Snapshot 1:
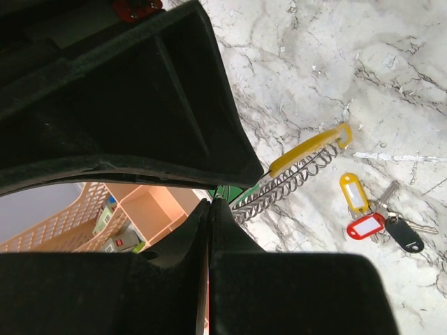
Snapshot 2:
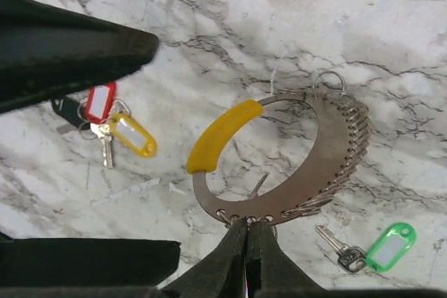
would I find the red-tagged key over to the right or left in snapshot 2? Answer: Left.
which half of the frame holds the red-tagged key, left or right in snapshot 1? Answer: Right.
